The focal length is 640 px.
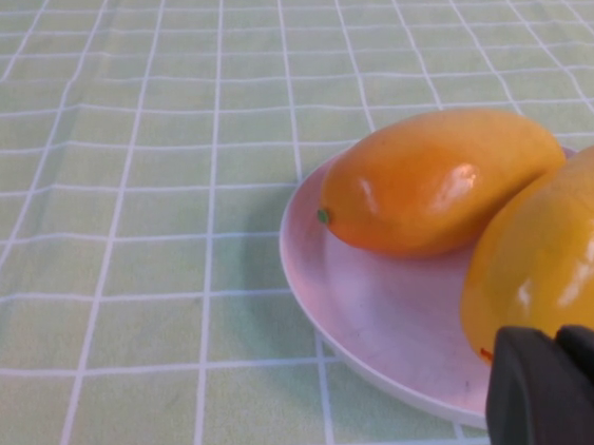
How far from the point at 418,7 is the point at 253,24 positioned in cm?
13.9

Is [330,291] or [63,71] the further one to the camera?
[63,71]

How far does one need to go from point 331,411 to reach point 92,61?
1.086 feet

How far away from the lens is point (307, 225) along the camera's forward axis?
12.51 inches

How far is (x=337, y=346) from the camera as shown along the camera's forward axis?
25.3cm

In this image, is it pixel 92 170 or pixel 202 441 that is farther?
pixel 92 170

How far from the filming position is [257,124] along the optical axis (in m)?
0.405

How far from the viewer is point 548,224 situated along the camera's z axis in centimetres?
23.1

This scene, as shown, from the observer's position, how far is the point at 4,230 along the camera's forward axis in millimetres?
327

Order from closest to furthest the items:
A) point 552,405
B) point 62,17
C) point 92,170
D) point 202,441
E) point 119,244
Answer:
point 552,405 < point 202,441 < point 119,244 < point 92,170 < point 62,17

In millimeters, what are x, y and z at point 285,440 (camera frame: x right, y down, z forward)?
(-4, 82, 237)

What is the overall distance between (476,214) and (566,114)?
0.176 meters

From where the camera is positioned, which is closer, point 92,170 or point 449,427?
point 449,427

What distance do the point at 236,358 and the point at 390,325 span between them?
6.8 centimetres

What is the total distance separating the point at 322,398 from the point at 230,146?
18.5 cm

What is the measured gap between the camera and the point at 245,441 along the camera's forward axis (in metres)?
0.237

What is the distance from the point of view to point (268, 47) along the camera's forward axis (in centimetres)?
48.6

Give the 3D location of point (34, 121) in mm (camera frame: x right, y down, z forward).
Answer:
(-163, -63, 405)

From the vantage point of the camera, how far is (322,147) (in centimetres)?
38.6

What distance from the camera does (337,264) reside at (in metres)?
0.303

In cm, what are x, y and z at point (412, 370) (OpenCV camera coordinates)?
(4.7, 6.0, 25.8)

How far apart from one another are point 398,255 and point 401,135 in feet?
0.178

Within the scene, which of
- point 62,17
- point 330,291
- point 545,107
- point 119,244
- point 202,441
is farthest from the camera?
point 62,17
